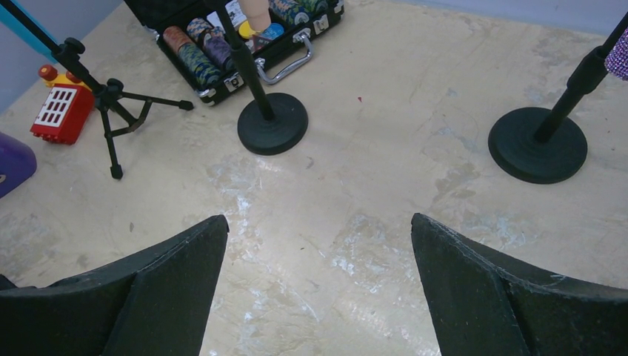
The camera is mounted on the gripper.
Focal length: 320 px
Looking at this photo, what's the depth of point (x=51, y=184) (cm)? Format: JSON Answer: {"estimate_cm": 51.9}
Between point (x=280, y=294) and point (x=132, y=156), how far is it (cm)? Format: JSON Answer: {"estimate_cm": 33.9}
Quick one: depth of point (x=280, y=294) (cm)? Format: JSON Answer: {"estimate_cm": 38.1}
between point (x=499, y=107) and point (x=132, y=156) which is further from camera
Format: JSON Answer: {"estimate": "point (x=132, y=156)"}
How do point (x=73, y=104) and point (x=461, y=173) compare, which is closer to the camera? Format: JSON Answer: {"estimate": "point (x=461, y=173)"}
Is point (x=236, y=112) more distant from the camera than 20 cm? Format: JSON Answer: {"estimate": true}
